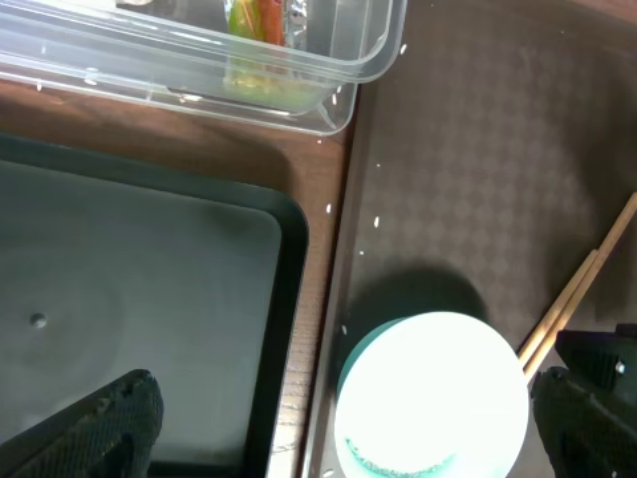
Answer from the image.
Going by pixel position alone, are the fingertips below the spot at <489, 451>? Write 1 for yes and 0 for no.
0
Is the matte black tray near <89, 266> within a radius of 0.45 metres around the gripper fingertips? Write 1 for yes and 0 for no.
1
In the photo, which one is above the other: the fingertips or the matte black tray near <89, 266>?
the matte black tray near <89, 266>
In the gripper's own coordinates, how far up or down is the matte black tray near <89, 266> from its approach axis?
down by 0.047 metres
